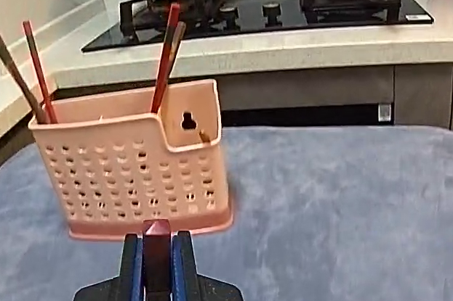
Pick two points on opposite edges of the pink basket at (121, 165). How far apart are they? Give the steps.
Physical span ≈ 17.8 cm
Opposite edges: (50, 176), (222, 154)
Span in pixels = √((222 - 50)² + (176 - 154)²) = 173 px
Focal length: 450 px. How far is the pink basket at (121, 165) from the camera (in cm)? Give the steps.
Distance from the camera = focal length × physical span / span in pixels = 450 × 17.8 / 173 = 46.3 cm
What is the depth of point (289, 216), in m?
0.46
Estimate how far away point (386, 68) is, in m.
0.72
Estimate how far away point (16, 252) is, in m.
0.49
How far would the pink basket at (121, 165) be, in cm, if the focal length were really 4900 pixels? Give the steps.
Distance from the camera = focal length × physical span / span in pixels = 4900 × 17.8 / 173 = 504.2 cm
